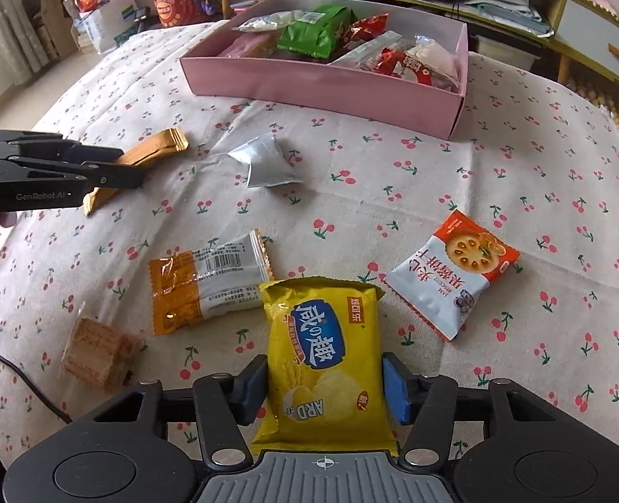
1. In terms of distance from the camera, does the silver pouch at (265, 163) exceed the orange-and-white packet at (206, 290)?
Yes.
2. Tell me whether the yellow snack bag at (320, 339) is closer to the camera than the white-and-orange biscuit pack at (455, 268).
Yes.
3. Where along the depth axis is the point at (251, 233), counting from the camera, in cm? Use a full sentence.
The point at (251, 233) is at a depth of 20.1 cm.
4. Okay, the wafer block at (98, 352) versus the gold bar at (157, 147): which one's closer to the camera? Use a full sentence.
Out of the wafer block at (98, 352) and the gold bar at (157, 147), closest to the camera is the wafer block.
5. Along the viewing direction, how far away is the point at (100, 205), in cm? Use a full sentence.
The estimated depth of the point at (100, 205) from the camera is 23.1 cm.
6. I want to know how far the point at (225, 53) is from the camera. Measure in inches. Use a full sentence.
Along the camera's viewing axis, the point at (225, 53) is 11.2 in out.
